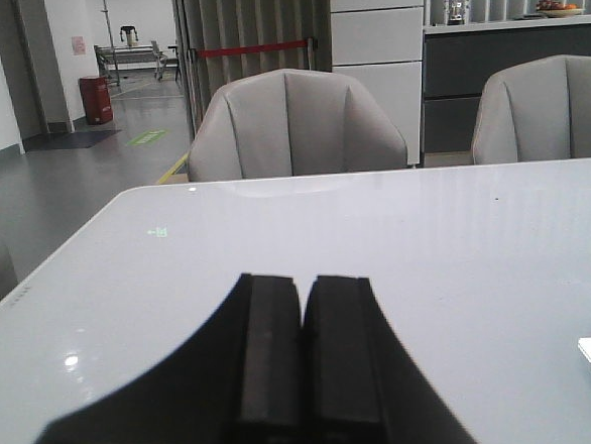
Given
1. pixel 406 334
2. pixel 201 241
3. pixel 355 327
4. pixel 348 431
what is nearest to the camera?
pixel 348 431

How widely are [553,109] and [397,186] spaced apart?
48.5 centimetres

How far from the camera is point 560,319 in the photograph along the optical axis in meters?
0.443

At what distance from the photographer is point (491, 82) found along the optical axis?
106.1cm

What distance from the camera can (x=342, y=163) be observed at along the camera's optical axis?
1152mm

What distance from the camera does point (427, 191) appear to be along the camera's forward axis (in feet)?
2.573

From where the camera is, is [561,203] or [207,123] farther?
[207,123]

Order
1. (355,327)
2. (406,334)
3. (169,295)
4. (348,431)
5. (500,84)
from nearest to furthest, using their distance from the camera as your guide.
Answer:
(348,431), (355,327), (406,334), (169,295), (500,84)

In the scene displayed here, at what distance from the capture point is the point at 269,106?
1162mm

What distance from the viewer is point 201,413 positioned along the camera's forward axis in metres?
0.072

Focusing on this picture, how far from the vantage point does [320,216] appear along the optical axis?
720 millimetres

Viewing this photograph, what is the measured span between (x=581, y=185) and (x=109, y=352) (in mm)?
699

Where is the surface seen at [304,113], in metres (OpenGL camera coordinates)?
(0.020, 0.258, -1.166)

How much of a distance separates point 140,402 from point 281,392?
0.069 feet

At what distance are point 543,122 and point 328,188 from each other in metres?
0.544

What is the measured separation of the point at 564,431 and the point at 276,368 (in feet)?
1.060

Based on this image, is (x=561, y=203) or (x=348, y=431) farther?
(x=561, y=203)

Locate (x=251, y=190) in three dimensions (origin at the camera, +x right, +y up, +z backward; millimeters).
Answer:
(-76, 55, -860)

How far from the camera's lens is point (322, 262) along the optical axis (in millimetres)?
580

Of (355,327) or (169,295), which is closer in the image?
(355,327)

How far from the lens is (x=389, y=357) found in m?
0.089

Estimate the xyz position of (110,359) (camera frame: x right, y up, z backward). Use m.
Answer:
(-0.160, -0.119, -0.441)

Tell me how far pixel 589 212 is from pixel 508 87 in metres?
0.475
